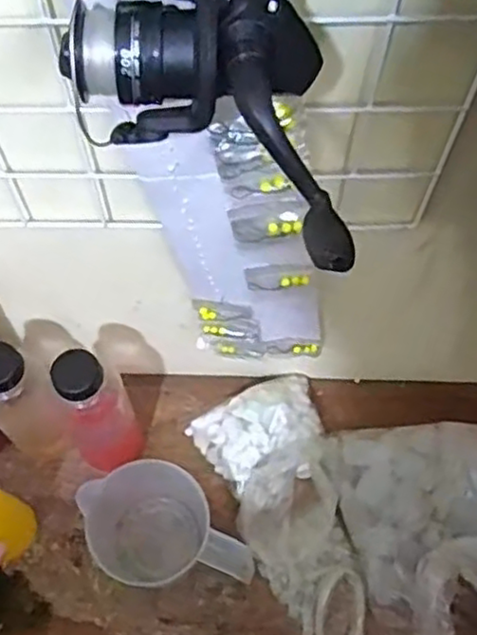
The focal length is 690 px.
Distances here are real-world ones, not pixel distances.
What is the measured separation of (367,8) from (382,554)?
1.575 feet

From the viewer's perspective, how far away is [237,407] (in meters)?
0.694

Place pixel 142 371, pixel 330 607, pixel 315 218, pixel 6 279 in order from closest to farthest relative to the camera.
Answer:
pixel 315 218 < pixel 6 279 < pixel 330 607 < pixel 142 371

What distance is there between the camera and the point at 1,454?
0.700 m

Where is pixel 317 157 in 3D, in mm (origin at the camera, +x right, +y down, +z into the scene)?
(49, -99, 430)

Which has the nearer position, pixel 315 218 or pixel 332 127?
pixel 315 218

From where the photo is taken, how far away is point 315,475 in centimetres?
65.5

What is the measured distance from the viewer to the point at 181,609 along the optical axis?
0.637 m

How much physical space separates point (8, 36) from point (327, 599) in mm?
531

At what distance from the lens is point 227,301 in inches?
21.87

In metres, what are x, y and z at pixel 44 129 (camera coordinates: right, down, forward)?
(-0.116, -0.113, 0.404)

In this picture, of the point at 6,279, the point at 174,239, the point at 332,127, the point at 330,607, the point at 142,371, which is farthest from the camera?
the point at 142,371

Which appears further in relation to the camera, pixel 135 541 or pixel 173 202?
pixel 135 541

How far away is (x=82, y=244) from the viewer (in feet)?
1.689

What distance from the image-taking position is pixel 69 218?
0.486 meters

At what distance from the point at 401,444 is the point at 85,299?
1.060 feet

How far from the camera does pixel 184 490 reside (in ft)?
2.185

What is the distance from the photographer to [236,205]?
42.5cm

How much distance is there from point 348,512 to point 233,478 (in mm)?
113

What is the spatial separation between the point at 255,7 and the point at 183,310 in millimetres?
378

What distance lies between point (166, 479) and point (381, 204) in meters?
0.339

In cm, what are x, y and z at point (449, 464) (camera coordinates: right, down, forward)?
(19.1, 13.4, 63.7)

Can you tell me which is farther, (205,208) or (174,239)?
(174,239)
